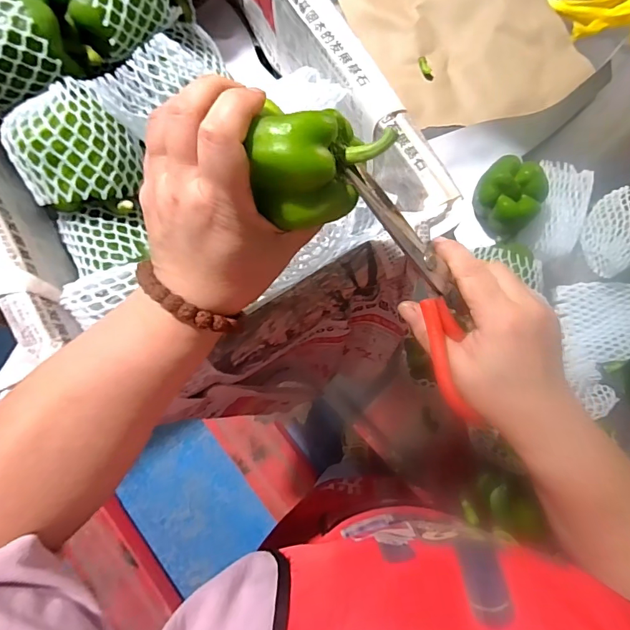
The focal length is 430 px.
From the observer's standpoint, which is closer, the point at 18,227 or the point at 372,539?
the point at 372,539

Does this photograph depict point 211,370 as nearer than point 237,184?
No

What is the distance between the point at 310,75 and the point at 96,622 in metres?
0.453

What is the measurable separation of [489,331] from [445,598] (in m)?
0.155

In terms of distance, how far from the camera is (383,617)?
9.17 inches

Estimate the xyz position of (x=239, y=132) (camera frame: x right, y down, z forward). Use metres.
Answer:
(-0.035, -0.090, 0.210)

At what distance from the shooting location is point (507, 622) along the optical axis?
23.1 centimetres

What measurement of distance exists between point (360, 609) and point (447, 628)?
4.7 centimetres

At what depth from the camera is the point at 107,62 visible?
0.439 meters

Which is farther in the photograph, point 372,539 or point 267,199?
point 372,539

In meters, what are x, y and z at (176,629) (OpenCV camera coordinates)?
(-0.073, 0.171, 0.257)

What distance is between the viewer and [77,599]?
27.1 centimetres

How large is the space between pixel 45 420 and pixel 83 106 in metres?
0.274

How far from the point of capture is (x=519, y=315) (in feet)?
0.837

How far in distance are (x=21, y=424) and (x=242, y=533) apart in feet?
4.067

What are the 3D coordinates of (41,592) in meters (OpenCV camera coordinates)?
(-0.145, 0.150, 0.263)

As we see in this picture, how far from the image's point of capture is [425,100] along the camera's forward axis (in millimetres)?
608

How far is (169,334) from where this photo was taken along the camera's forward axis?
10.15 inches

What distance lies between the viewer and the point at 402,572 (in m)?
0.258

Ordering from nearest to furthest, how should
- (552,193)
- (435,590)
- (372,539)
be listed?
1. (435,590)
2. (372,539)
3. (552,193)

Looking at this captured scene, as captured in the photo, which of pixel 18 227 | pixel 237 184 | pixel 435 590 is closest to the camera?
pixel 237 184

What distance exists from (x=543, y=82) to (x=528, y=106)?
4.4 cm

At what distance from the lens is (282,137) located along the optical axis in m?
0.212
